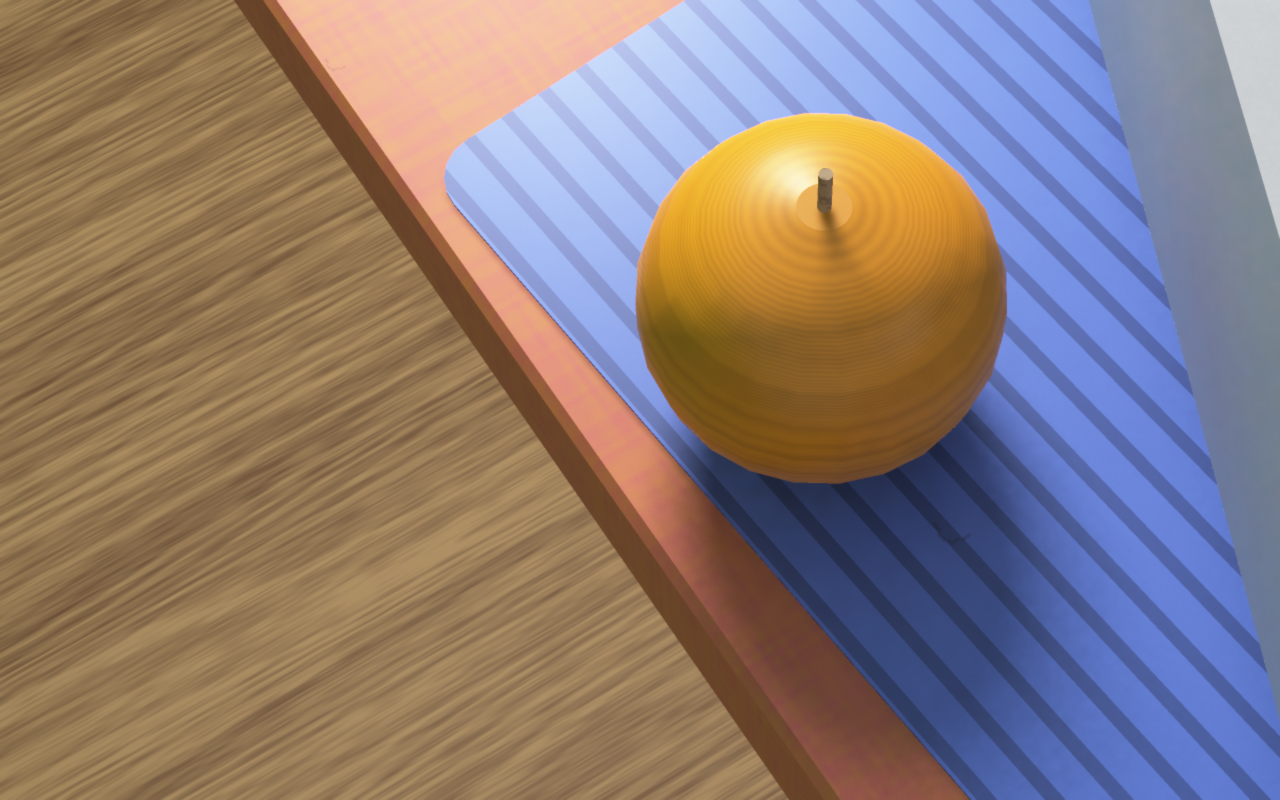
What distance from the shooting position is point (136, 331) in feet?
4.705

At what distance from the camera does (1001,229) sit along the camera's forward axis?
1.664ft

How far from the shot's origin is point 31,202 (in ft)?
4.848

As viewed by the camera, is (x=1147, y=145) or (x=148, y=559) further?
(x=148, y=559)

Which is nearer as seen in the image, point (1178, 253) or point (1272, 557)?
point (1272, 557)

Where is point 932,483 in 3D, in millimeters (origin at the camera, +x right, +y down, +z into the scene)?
(55, 16, 481)

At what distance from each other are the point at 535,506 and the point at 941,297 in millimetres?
943

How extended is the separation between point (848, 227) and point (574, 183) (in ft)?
0.311

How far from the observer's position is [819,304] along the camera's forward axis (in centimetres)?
43.3

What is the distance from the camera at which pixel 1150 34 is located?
1.589 ft

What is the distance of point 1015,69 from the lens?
0.525 metres

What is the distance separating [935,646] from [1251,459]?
6.5cm

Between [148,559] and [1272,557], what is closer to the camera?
[1272,557]

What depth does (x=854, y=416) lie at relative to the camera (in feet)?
1.443

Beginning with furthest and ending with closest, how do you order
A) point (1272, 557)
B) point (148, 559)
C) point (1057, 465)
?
point (148, 559) → point (1057, 465) → point (1272, 557)

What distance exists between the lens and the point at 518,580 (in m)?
1.352

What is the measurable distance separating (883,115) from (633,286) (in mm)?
64

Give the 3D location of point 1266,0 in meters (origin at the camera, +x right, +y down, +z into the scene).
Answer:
(0.107, -0.068, 0.439)

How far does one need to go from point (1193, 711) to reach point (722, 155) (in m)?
0.130

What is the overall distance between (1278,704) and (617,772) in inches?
34.00

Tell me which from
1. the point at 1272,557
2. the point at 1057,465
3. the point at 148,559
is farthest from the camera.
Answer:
the point at 148,559

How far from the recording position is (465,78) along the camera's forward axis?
530 mm

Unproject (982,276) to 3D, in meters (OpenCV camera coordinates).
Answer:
(0.060, -0.021, 0.446)
